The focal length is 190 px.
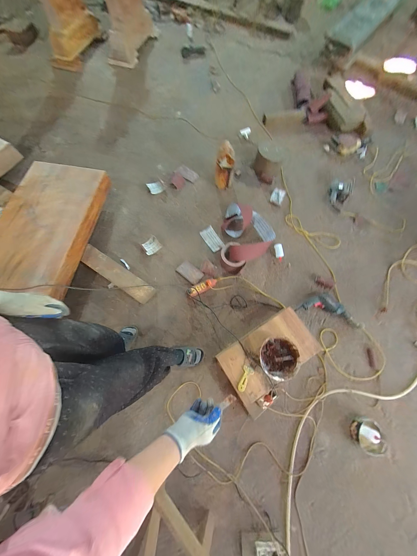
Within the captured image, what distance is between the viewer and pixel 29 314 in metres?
0.47

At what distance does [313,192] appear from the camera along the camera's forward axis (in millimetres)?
1524

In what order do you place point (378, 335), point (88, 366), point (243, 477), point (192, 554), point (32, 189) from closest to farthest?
point (88, 366) → point (192, 554) → point (243, 477) → point (378, 335) → point (32, 189)

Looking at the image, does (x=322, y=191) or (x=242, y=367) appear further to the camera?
(x=322, y=191)

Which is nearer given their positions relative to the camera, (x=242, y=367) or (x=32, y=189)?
(x=242, y=367)

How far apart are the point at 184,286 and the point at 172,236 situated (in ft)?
1.32

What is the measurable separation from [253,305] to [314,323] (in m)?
0.41

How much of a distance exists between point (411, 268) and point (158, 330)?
1791 millimetres

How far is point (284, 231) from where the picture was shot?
1421 millimetres

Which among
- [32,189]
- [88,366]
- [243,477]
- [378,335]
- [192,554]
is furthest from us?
[32,189]

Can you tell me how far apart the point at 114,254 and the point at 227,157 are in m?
1.10

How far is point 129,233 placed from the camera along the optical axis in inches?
56.78

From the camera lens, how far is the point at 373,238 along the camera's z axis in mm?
1365

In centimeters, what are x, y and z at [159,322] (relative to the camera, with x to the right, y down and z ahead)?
(-31.4, 28.8, 120.9)

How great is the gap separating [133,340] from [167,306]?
285 millimetres

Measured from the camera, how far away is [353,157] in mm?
1607

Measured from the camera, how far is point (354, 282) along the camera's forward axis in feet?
4.38

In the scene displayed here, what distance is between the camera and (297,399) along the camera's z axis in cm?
105.9

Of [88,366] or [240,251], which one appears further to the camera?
[240,251]

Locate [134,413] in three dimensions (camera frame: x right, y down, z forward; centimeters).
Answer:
(-40.9, 75.1, 104.2)

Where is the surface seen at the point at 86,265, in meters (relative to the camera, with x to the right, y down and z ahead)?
(-0.824, -0.084, 1.271)

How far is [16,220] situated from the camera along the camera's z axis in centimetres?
128.9

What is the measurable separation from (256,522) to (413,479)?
33.70 inches
